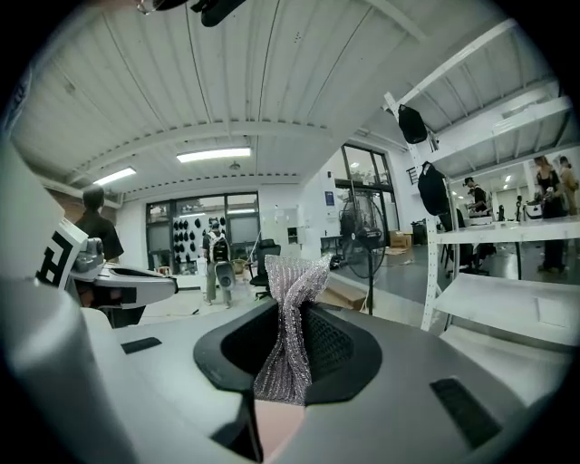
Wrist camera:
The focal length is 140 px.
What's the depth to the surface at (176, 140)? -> 4.6 ft
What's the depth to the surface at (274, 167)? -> 10.3 ft
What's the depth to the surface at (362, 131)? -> 13.8 ft
